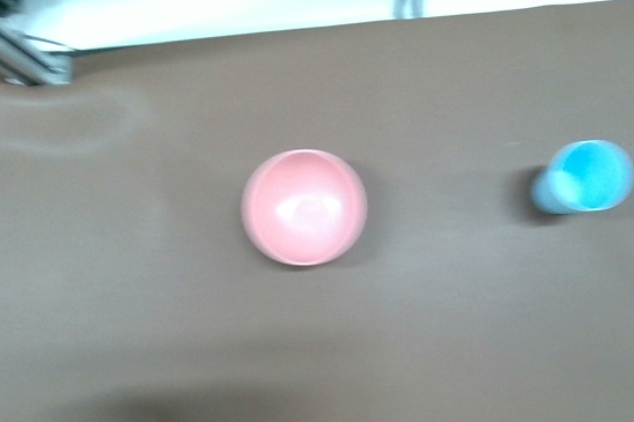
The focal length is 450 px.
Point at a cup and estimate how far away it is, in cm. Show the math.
Position in the image: (590, 177)
Edges: (578, 141), (585, 211)
Apparent size = √((585 − 578)² + (211 − 141)²) = 70 px
Actual size ≈ 8.3 cm
Depth = focal length × actual size / apparent size = 450 × 8.3 / 70 = 53.4 cm
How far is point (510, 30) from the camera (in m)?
0.564
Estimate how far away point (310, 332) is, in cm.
56.6
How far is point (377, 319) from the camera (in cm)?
56.1
